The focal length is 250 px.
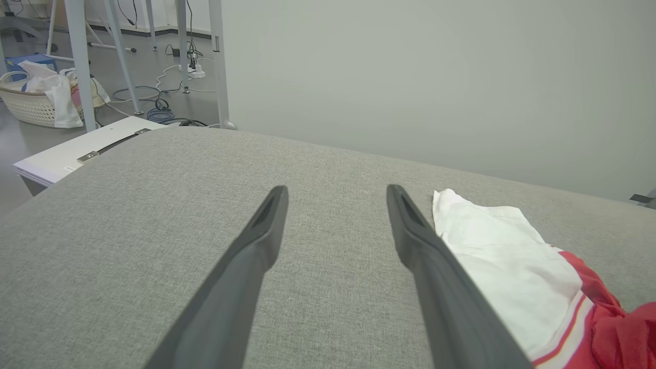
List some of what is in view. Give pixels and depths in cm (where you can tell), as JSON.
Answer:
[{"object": "garment", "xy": [503, 256], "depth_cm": 22.4}, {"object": "laundry basket", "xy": [31, 103]}]

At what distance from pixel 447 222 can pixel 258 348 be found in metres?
0.223

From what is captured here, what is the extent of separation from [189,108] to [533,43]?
1.436m

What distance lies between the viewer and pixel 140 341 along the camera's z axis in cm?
16.3

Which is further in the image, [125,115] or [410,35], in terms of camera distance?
[125,115]

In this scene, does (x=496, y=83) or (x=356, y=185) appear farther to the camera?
(x=496, y=83)

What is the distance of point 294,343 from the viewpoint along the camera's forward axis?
175mm

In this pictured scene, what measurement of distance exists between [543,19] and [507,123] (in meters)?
0.215

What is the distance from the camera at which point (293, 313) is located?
0.623ft

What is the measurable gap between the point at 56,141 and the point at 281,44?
999 mm

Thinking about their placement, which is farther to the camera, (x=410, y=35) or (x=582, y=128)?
(x=582, y=128)

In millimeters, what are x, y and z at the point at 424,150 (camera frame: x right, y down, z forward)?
(256, -67, 650)

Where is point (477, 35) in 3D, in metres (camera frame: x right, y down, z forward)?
(0.302, -0.283, 0.487)

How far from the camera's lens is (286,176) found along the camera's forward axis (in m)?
0.328

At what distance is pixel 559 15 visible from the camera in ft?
1.461

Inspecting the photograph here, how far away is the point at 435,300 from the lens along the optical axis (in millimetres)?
62

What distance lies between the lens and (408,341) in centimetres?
18.5

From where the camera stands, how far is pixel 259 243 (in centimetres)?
7.5
